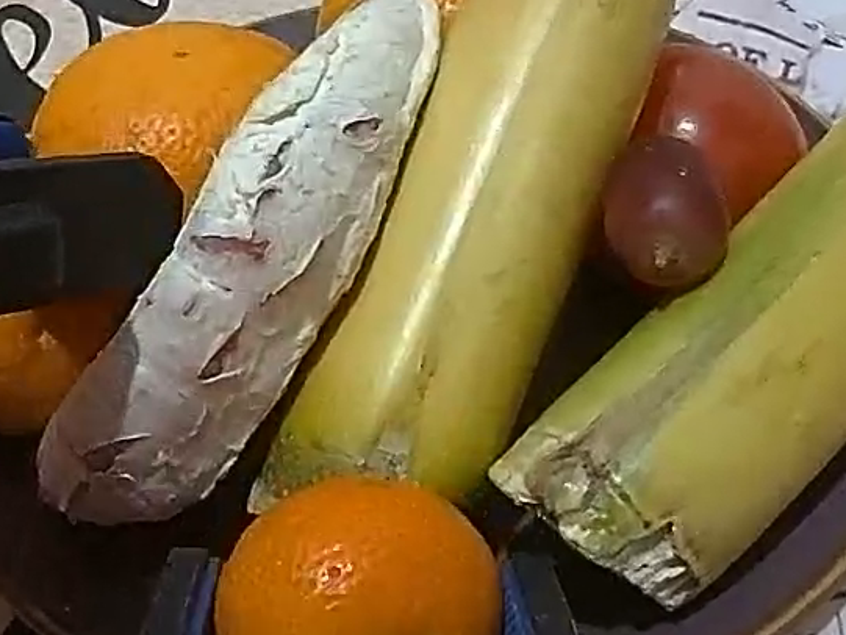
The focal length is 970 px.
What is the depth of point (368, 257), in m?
0.136
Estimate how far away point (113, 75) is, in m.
0.175
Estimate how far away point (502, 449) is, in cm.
13.4
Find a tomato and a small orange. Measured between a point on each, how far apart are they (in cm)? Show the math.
Tomato: at (720, 105), depth: about 15.6 cm
Small orange: at (355, 613), depth: about 10.3 cm
Offset across the image: about 9.6 cm
Depth offset = 15.6 - 10.3 = 5.3 cm
Straight-line distance = sqrt(offset across the image^2 + depth offset^2) = sqrt(9.6^2 + 5.3^2) = 11.0 cm
